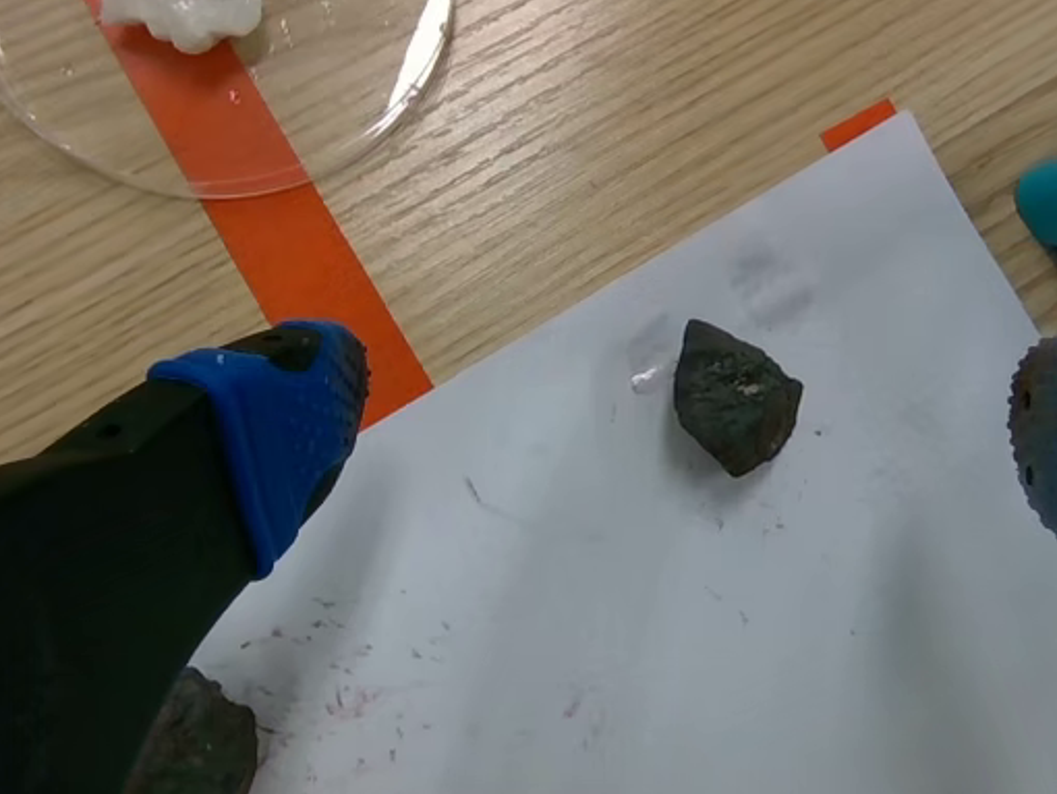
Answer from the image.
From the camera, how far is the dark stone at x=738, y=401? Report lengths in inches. About 5.6in from the camera.
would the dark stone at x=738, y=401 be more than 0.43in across Yes
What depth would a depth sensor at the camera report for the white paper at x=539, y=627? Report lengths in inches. Looks like 5.8in.
